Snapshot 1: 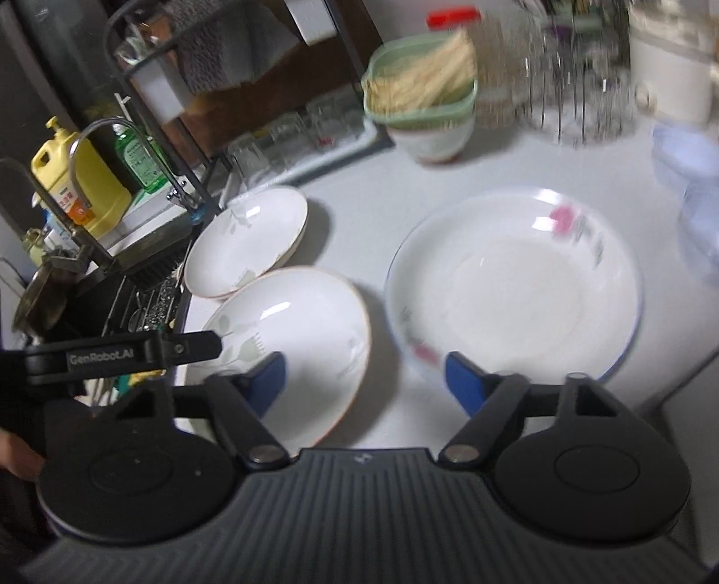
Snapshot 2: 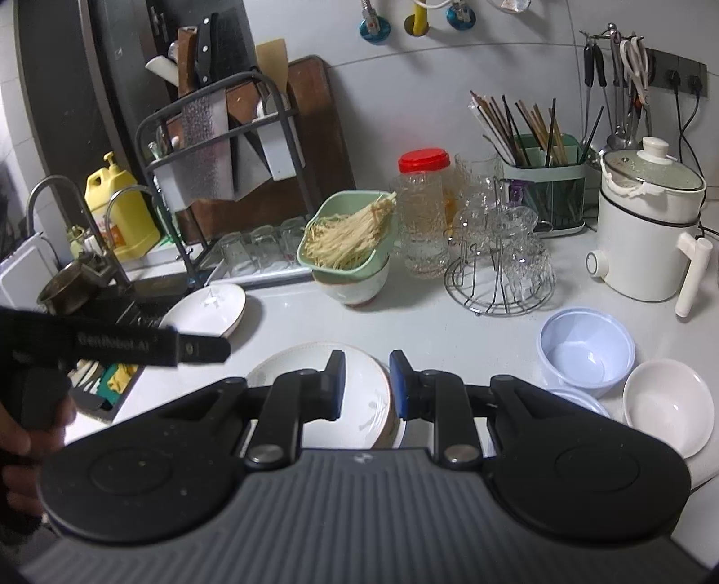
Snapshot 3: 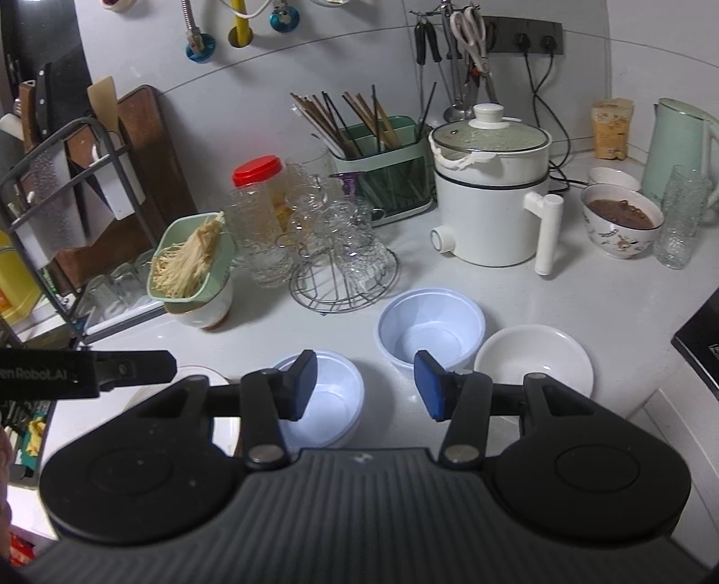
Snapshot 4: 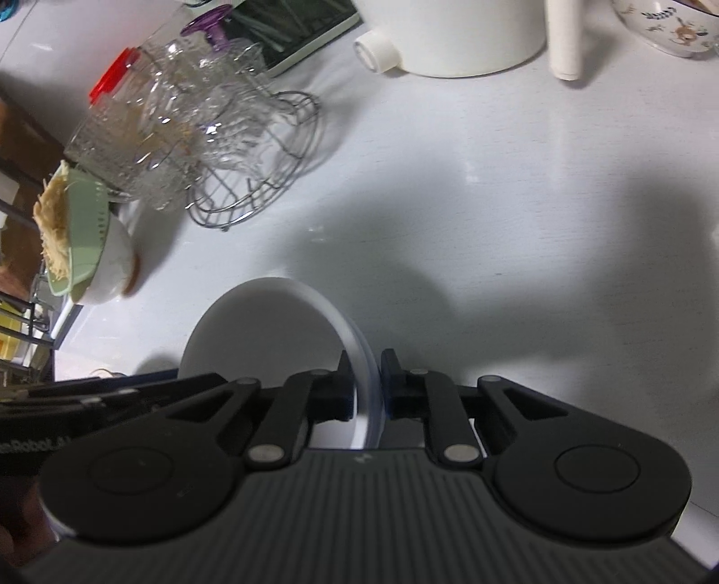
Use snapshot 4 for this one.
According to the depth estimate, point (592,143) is 16.9cm from the camera.
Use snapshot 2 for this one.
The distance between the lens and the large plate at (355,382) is 36.0cm.
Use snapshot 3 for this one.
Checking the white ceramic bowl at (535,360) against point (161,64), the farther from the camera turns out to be point (161,64).
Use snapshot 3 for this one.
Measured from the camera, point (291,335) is 42.9cm away.
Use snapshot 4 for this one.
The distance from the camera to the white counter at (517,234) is 17.4cm.
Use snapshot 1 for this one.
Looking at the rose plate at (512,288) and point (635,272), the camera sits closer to point (635,272).
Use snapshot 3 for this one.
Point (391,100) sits 57.5cm from the camera.
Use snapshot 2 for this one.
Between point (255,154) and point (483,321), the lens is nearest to point (483,321).
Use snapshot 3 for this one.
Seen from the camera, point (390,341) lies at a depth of 37.2cm.
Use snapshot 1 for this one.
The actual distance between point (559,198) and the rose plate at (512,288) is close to 9.3cm.
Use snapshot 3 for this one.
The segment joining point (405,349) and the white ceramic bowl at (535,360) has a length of 14.9cm.
